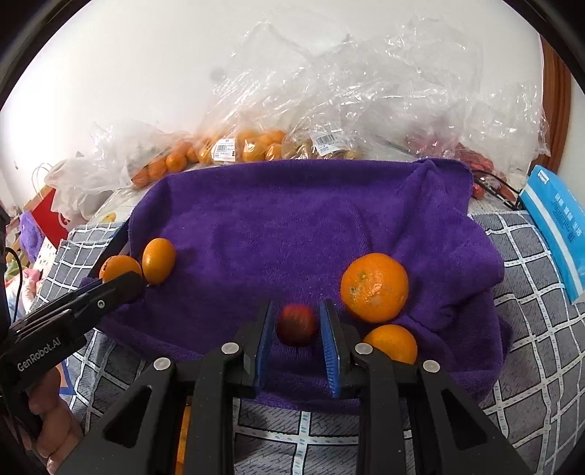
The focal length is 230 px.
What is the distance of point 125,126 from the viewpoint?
0.24 metres

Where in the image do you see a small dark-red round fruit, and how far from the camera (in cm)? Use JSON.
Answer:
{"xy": [296, 325], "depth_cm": 10.5}

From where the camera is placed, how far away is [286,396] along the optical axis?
9.0 cm

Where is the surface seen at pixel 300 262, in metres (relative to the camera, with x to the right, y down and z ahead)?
(0.003, 0.010, 0.174)

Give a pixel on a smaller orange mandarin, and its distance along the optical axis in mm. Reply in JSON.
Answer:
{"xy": [391, 343], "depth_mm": 96}

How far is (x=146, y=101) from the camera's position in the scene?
0.34 metres

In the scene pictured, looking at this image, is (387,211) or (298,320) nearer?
(298,320)

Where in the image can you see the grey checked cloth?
(530, 329)

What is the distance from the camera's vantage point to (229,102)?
0.946ft

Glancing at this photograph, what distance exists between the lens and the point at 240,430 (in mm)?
98

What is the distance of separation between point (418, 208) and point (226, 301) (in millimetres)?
177

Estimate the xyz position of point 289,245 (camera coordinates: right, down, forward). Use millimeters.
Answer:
(-6, -3, 188)

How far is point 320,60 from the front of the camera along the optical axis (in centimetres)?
24.4

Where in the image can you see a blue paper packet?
[556, 226]

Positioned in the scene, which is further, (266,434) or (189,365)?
(266,434)

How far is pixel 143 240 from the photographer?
20.8 centimetres

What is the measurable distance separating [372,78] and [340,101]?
0.174 feet

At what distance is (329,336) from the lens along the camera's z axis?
87 millimetres

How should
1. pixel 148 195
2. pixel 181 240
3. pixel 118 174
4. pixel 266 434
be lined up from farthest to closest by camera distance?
pixel 118 174 → pixel 148 195 → pixel 181 240 → pixel 266 434

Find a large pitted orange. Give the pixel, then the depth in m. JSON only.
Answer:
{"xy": [374, 287], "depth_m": 0.115}

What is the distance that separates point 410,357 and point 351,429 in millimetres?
53

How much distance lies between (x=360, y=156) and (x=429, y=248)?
0.15 m
